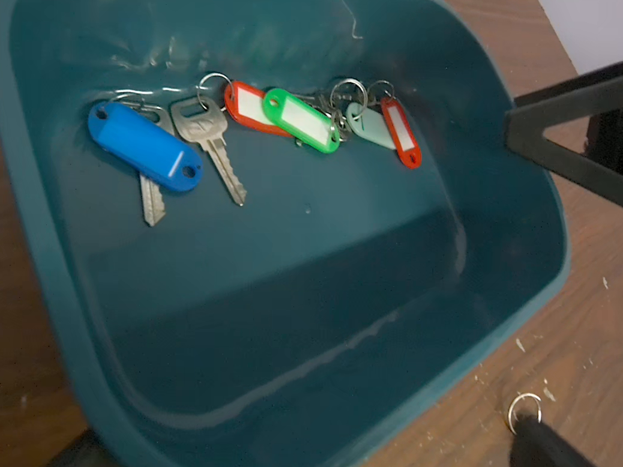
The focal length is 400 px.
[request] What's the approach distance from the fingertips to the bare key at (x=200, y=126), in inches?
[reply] About 5.0 in.
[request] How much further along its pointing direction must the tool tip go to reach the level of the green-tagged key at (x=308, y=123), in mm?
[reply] About 154 mm.
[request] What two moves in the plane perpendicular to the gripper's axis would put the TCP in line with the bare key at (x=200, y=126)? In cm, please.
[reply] 5.3 cm to the left and 2.9 cm up.
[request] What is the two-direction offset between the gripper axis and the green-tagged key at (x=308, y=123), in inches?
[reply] 0.1 in to the left and 0.8 in up.
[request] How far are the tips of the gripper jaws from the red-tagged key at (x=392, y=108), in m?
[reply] About 0.218 m.
